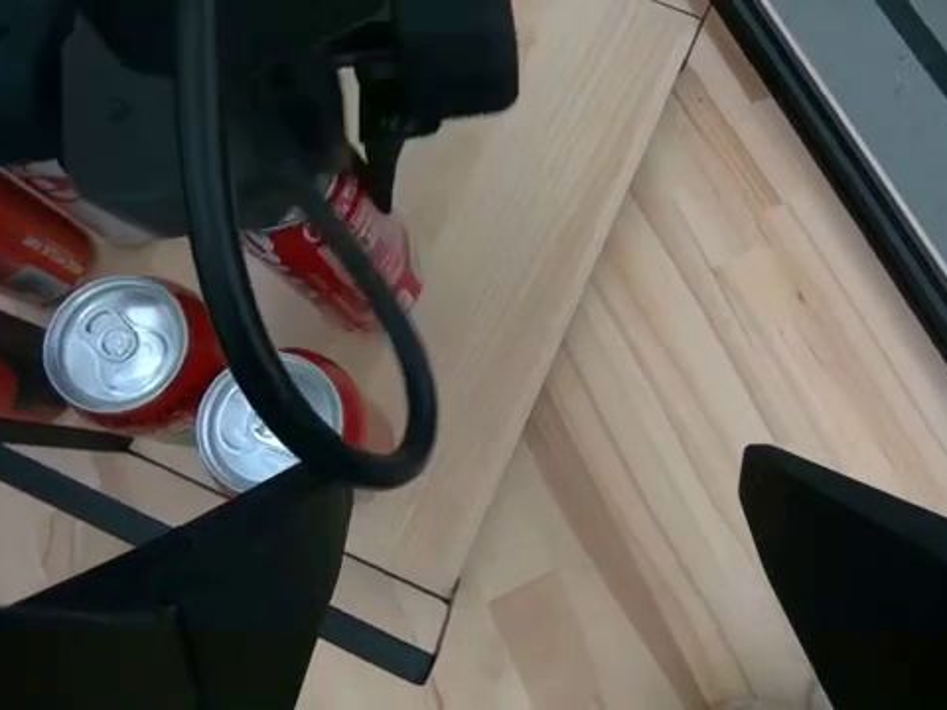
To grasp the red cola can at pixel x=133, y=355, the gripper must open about 6.3cm.
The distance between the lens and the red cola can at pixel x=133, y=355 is 24.4cm.
